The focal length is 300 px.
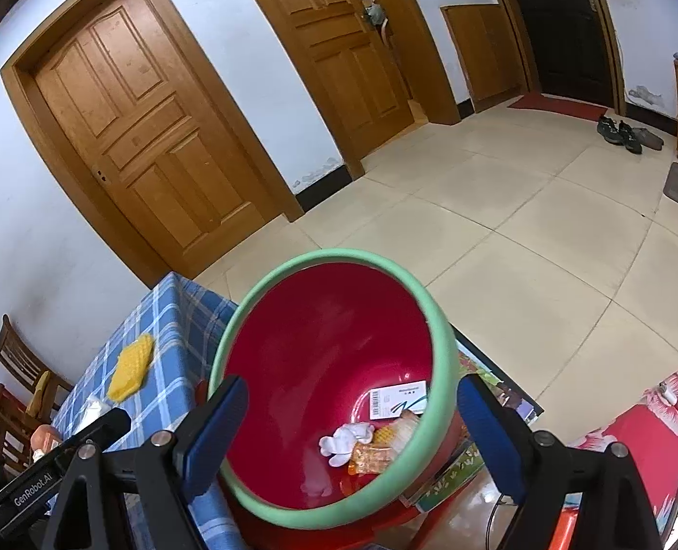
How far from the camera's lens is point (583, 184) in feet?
2.96

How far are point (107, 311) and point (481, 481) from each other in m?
1.91

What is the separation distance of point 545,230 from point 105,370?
124.4 centimetres

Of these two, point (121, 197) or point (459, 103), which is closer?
point (121, 197)

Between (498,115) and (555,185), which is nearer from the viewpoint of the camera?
(555,185)

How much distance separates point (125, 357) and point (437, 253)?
967 millimetres

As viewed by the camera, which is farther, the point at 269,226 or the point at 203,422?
the point at 269,226

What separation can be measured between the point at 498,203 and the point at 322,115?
39.93 inches

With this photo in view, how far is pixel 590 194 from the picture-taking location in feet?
2.80

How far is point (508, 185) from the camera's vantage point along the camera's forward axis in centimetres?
110.4

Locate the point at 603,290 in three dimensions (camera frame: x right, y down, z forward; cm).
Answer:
(75.4, 2.6, 59.8)

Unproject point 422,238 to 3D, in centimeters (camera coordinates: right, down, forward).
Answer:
(31.8, -14.5, 110.7)

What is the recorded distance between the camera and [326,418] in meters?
0.40

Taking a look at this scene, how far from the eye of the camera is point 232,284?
150.5 cm

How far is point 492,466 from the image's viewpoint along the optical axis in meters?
0.07

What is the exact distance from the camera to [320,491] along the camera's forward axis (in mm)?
304

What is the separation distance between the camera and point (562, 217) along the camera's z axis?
0.85 metres

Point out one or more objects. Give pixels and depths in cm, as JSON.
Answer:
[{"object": "orange wrapper", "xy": [372, 457], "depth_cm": 33.4}, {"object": "red basin", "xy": [331, 349], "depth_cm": 38.6}, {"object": "white printed card", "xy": [399, 399], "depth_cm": 39.1}, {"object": "crumpled white wad", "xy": [346, 443], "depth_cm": 36.0}]
